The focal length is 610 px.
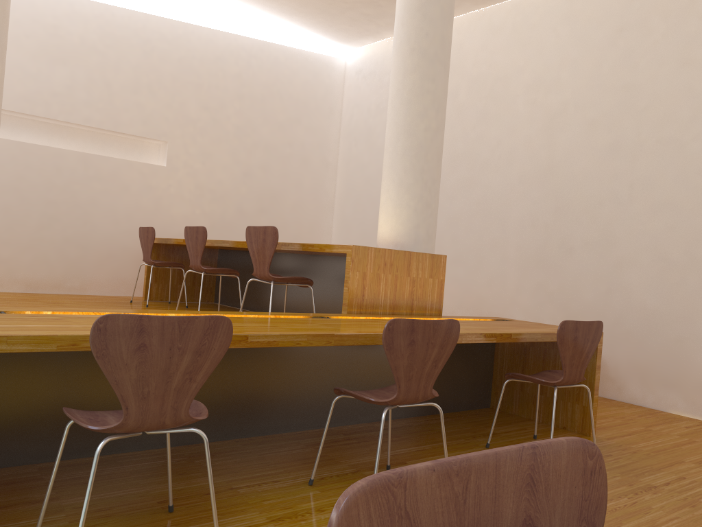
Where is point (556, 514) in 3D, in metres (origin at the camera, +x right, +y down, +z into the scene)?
(0.21, 0.26, 0.63)

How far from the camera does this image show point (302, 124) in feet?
24.4

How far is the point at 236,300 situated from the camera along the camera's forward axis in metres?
5.87

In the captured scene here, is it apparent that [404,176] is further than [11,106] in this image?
No

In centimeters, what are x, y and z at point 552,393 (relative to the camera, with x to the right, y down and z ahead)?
(123, 79, 370)

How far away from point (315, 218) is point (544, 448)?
705 cm

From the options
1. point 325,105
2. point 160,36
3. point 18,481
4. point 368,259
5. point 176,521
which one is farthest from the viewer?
point 325,105

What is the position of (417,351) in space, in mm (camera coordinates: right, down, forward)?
(241, 318, 2196)

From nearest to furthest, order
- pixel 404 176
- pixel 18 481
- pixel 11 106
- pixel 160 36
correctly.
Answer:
pixel 18 481 < pixel 404 176 < pixel 11 106 < pixel 160 36

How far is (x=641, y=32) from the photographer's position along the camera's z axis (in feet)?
15.6

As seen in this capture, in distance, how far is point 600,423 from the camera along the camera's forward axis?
3858 mm

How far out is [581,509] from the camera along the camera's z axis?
65 cm

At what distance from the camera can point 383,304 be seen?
11.5 ft

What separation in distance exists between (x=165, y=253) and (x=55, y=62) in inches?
80.6

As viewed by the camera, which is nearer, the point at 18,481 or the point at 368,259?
the point at 18,481

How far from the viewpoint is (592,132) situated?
5.03 m

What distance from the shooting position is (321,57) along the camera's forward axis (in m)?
7.56

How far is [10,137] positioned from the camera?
5699 millimetres

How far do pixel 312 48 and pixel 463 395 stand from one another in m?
5.28

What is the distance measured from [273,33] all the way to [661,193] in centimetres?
478

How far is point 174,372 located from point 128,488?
82cm

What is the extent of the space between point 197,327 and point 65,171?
4.86 meters

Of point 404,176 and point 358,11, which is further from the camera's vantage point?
point 358,11
